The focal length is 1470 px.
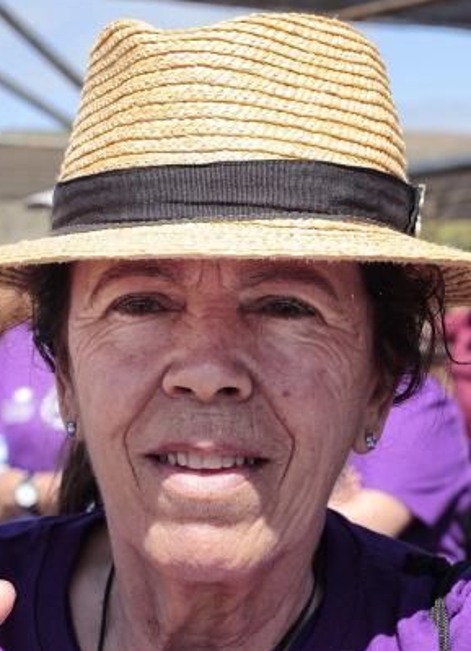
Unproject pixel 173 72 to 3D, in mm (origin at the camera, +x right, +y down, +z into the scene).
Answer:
(-65, -263, 1542)

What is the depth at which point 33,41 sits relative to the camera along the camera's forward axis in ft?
18.7

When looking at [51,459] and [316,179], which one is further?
[51,459]

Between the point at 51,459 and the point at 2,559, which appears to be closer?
the point at 2,559

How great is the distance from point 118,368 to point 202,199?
7.9 inches

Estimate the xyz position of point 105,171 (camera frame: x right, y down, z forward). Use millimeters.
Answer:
(-139, -163, 1568)

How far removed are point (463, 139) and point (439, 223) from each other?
15.0 metres

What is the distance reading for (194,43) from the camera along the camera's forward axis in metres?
1.55

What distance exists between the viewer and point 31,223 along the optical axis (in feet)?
44.5

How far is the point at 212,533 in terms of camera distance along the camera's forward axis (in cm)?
151

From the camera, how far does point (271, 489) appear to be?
152 centimetres

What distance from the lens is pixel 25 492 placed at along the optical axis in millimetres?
4064

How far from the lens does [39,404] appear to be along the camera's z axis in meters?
4.14

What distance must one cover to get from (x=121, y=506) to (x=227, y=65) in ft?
1.57

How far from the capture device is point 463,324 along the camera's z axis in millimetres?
6661

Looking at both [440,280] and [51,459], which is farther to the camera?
[51,459]

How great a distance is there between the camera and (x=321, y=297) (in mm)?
1559

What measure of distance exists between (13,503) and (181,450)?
270 centimetres

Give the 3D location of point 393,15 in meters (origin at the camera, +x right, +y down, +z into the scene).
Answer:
(0.63, -1.24, 5.93)

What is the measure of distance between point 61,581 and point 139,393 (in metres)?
0.31

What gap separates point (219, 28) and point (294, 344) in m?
0.34
